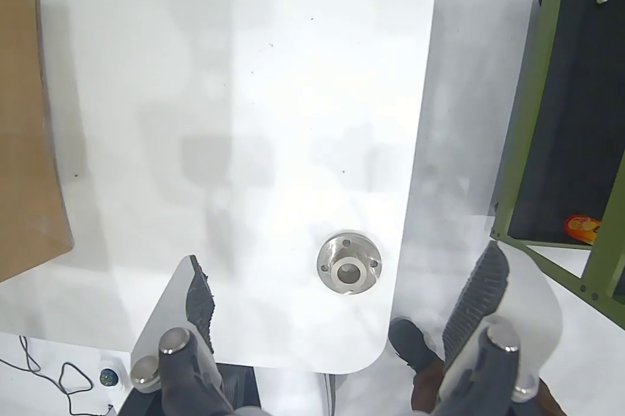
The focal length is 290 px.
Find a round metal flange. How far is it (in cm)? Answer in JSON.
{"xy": [348, 264], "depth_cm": 23.7}
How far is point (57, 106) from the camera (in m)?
0.219
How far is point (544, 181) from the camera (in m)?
0.674
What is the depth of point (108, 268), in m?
0.269
